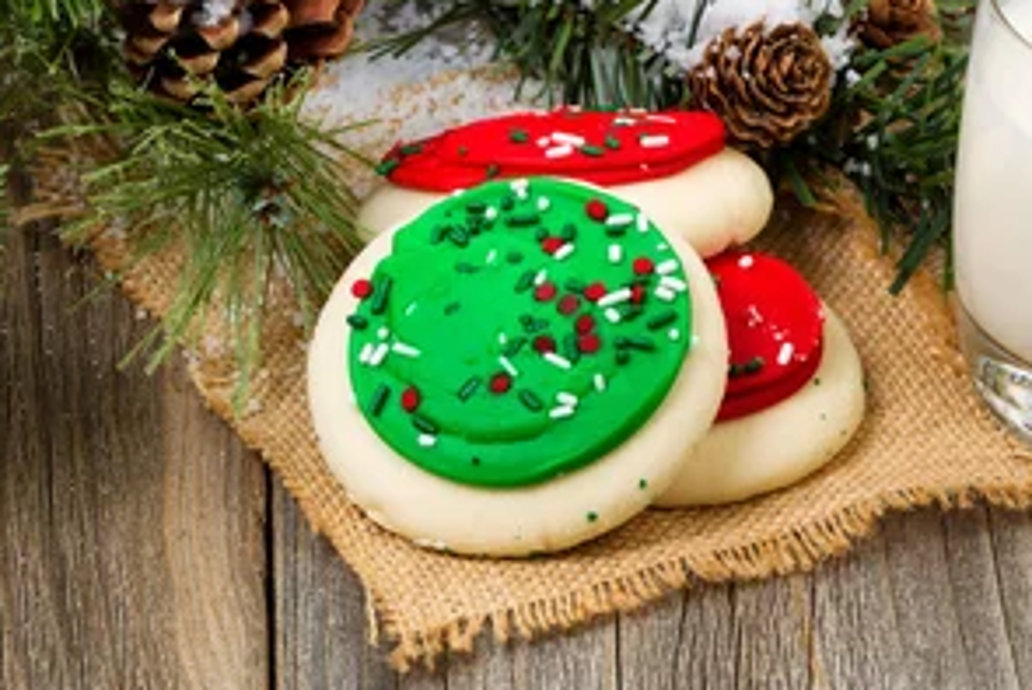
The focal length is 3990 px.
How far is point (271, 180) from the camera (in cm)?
76.7
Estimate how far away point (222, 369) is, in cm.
78.0
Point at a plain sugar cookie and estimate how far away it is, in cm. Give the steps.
Location: (516, 369)
Endpoints: (320, 439), (715, 299)
Apparent size = sqrt((715 - 320)^2 + (439 - 299)^2) = 419 px
Actual size ≈ 7.7 cm
Distance from the camera = focal length * actual size / apparent size = 3990 * 7.7 / 419 = 73.3 cm
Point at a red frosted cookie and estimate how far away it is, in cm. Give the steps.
Location: (589, 155)
Endpoints: (379, 162), (764, 176)
Apparent size = sqrt((764 - 379)^2 + (176 - 162)^2) = 385 px
Actual size ≈ 7.4 cm
Distance from the camera = focal length * actual size / apparent size = 3990 * 7.4 / 385 = 76.7 cm
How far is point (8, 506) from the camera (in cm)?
75.2
